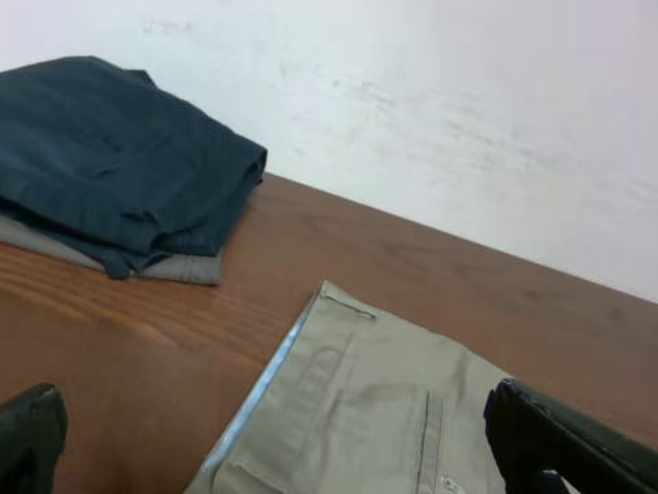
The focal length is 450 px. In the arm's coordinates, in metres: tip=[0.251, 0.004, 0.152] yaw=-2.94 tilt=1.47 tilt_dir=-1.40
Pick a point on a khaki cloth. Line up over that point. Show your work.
Khaki cloth: at (358, 420)
Where the gripper would land: below the picture
Error right in the picture ≈ 0.111 m
Error up in the picture ≈ 0.130 m
Picture right, in the arm's axes = (cos(yaw), sin(yaw)) = (cos(-2.94), sin(-2.94)) = (-0.980, -0.200)
Picture up, in the arm's axes = (-sin(yaw), cos(yaw)) = (0.200, -0.980)
Move = error right × picture right + error up × picture up = 0.111 × (-0.980, -0.200) + 0.130 × (0.200, -0.980) = (-0.083, -0.150) m
Target = tip + move = (0.251, 0.004) + (-0.083, -0.150) = (0.168, -0.146) m
Distance to move = √((-0.083)² + (-0.150)²) = 0.171 m
Lined up already (within 0.02 m)? 0.171 ≥ 0.02, so no
